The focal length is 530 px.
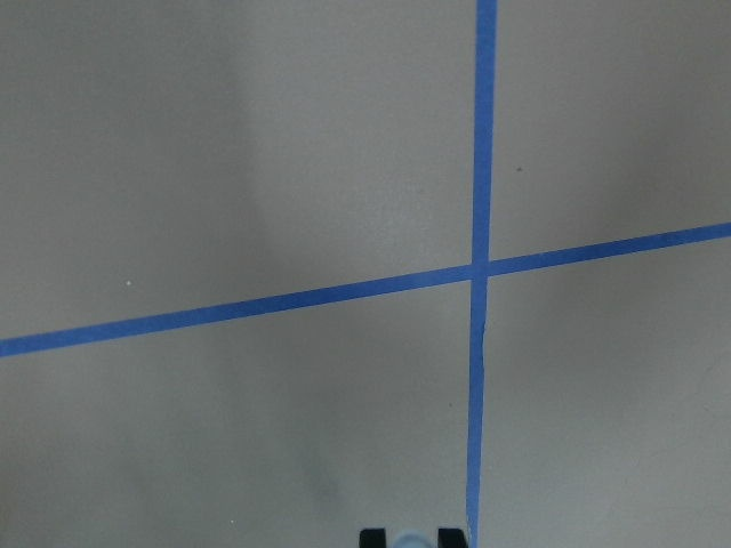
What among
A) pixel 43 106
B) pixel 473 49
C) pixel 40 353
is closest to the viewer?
pixel 43 106

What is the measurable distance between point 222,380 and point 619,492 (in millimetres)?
330

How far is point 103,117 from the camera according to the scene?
0.756 ft

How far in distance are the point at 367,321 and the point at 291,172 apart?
0.096 meters

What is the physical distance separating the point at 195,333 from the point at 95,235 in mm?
71

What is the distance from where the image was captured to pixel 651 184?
30.0 cm

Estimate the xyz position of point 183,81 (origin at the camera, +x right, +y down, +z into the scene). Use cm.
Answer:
(-8.0, -8.4, 23.1)

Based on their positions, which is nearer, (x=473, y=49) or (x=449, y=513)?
(x=473, y=49)

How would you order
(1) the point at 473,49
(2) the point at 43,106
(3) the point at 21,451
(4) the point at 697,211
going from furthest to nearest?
(4) the point at 697,211 > (3) the point at 21,451 > (1) the point at 473,49 > (2) the point at 43,106

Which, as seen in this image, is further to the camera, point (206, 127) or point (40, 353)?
point (40, 353)

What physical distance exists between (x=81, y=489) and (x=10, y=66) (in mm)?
236

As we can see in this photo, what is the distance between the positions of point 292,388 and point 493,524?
0.694ft

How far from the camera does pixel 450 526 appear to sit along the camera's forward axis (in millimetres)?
396

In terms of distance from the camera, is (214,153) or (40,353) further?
(40,353)

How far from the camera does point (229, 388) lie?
303 millimetres

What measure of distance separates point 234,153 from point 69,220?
0.274 ft

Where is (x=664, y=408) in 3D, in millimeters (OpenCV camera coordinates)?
(220, 100, 387)

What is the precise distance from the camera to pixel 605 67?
0.266 meters

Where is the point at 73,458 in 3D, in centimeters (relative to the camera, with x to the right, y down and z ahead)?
(-16.8, 10.7, 30.2)

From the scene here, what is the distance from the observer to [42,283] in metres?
0.256

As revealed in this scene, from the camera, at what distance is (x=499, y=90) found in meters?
0.260

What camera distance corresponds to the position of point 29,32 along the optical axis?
21.2cm

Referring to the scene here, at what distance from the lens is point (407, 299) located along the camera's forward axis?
0.302m
